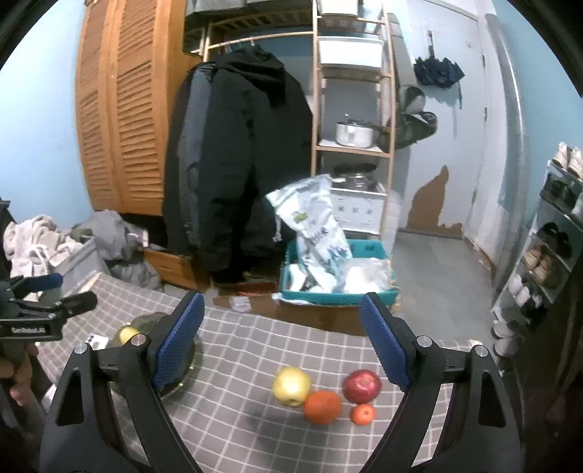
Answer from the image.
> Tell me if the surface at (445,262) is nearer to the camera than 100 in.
yes
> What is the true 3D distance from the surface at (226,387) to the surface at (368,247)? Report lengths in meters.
It comes to 0.672 m.
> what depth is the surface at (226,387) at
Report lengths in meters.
Around 0.339 m.
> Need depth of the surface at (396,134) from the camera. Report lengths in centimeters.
It's 71.9 cm away.
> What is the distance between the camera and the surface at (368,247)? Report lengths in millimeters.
The surface at (368,247) sits about 801 mm away.
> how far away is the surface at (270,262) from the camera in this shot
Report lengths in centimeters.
The surface at (270,262) sits about 110.8 cm away.
